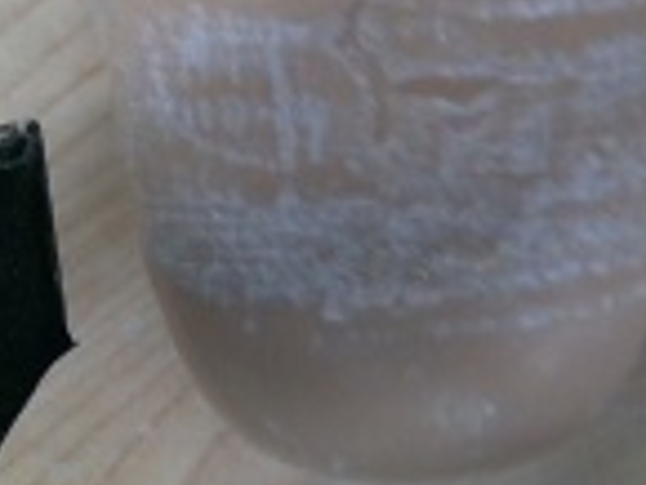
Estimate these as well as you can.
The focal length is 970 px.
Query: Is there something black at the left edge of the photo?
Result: Yes, there is.
Query: Which sits further from the lens, the spot at pixel x=309, y=64 or the spot at pixel x=180, y=411?
Result: the spot at pixel x=180, y=411
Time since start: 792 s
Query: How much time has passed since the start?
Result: 792 seconds have passed since the start.
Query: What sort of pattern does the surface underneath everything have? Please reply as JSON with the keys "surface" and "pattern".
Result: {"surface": "light wood", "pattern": "wood grain lines"}
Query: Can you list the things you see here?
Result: I can see a large rounded tan object with whitish streaks, a black piece at the left edge, and a pale wooden surface.
Query: does the spot at pixel x=86, y=344 sit closer to the lens than the spot at pixel x=224, y=193 does
Reply YES or NO.
Result: NO
Query: Distance from camera: which is greater, the spot at pixel x=193, y=95 or the spot at pixel x=198, y=407?
Result: the spot at pixel x=198, y=407
Query: If I'm looking through this camera, how far away is the peach-coloured oval soap located at x=407, y=46? Measure in cm. No need to be exact. Don't use digits.
Result: eight centimetres
